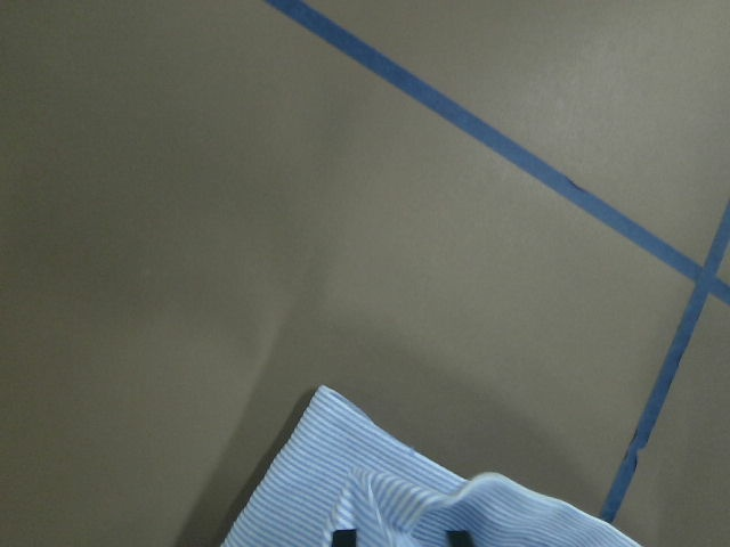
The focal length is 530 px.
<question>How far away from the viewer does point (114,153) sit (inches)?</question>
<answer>9 in</answer>
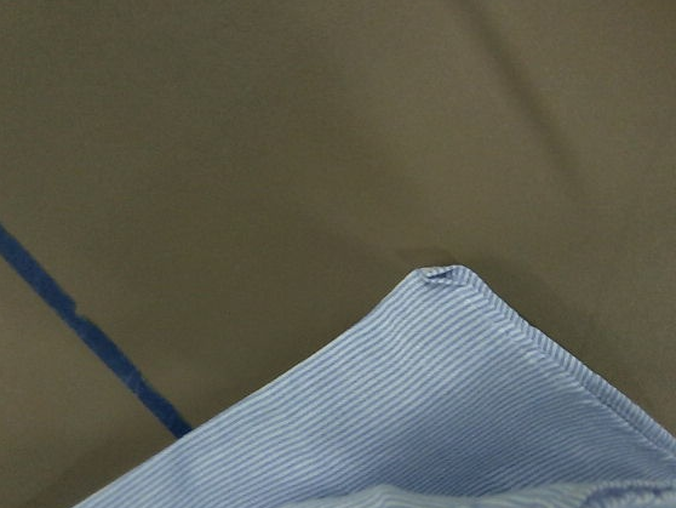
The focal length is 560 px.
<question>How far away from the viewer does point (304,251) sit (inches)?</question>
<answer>8 in</answer>
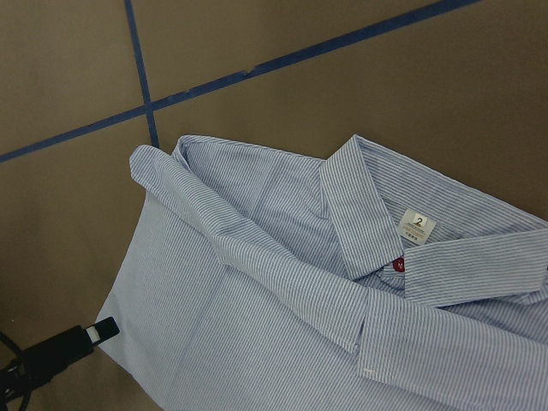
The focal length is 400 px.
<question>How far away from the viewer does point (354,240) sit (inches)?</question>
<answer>14 in</answer>
